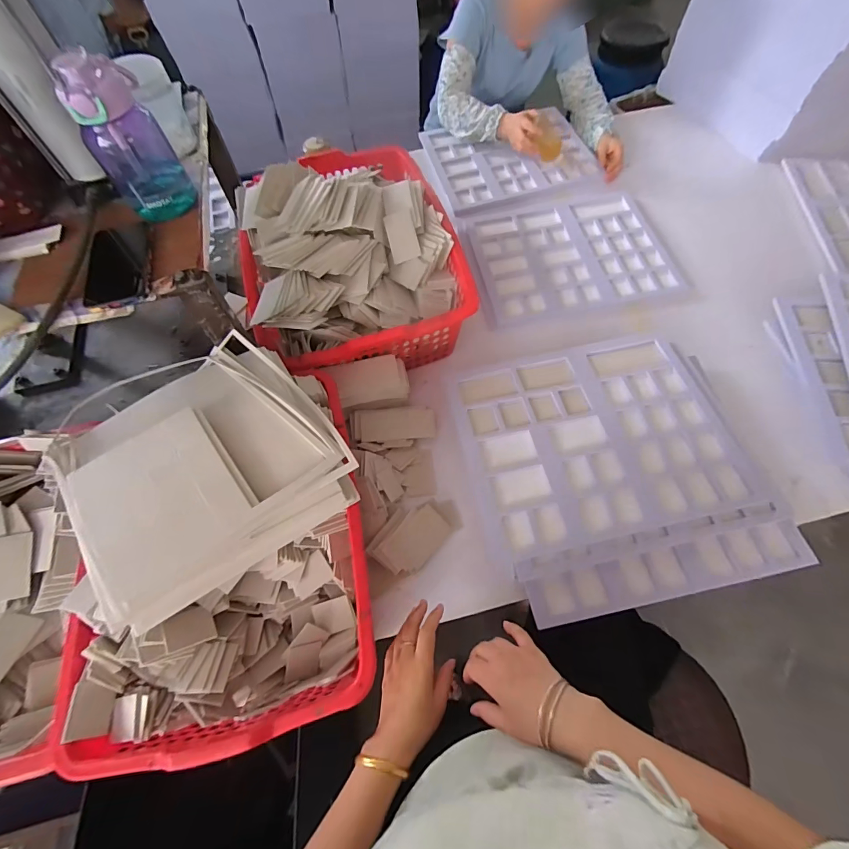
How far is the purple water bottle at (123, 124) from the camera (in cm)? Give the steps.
Endpoints: (74, 49), (172, 220)
Actual span ~ 24.8 cm
Span in the image = sqrt((172 - 74)**2 + (220 - 49)**2) = 197 px
Focal length ~ 410 px
Distance = focal length * actual span / span in the image = 410 * 24.8 / 197 = 51.6 cm
